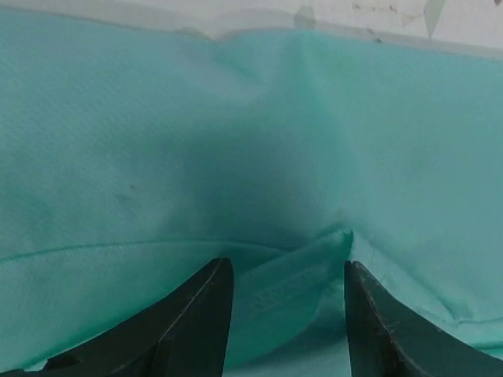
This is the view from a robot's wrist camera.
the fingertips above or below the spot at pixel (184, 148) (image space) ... below
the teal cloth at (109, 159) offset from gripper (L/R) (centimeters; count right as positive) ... -5
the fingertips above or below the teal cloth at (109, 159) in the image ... below
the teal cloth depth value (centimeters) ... 12
